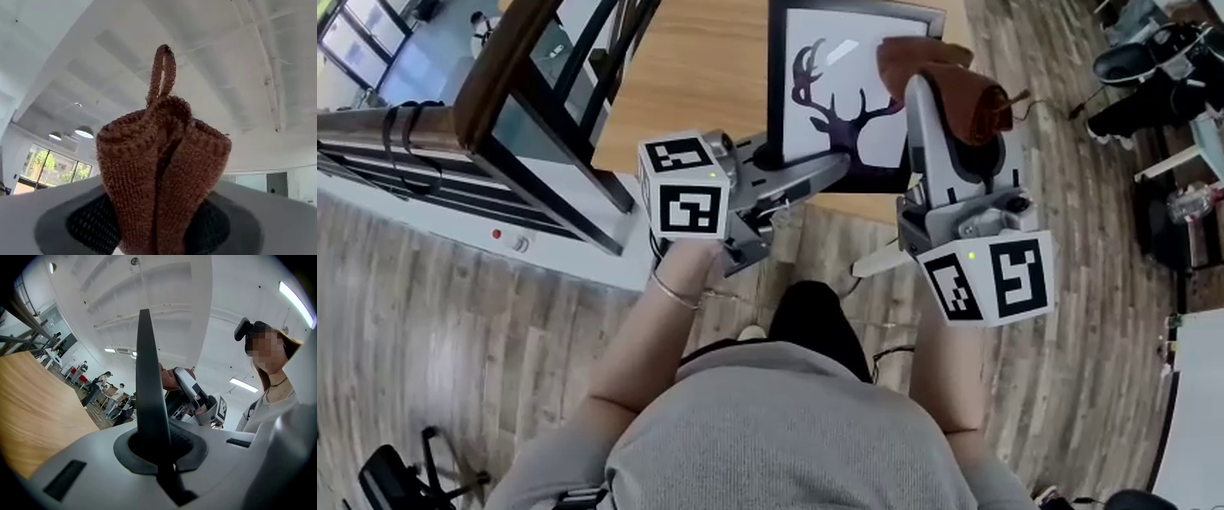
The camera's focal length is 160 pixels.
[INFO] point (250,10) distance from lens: 180 centimeters.
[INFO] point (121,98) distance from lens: 510 centimeters.
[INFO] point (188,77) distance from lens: 371 centimeters.
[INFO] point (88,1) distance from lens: 223 centimeters.
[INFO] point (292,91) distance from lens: 326 centimeters.
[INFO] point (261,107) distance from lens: 425 centimeters.
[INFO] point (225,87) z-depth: 375 centimeters.
